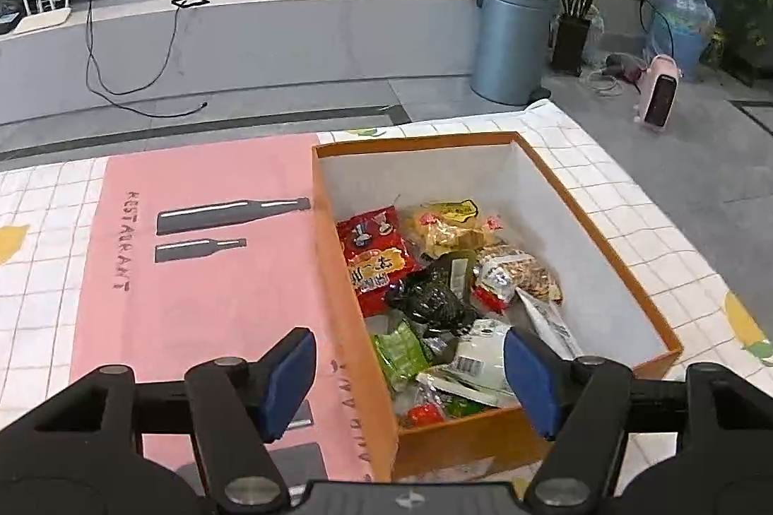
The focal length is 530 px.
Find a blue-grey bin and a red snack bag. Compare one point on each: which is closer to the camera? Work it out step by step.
Blue-grey bin: pixel (518, 10), depth ≈ 149.9 cm
Red snack bag: pixel (377, 255), depth ≈ 47.5 cm
Compare the depths: 47.5 < 149.9
Answer: red snack bag
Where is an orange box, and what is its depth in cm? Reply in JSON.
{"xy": [612, 319], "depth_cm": 39.9}
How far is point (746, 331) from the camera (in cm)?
47.5
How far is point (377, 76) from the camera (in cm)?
173.9
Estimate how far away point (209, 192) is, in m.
0.582
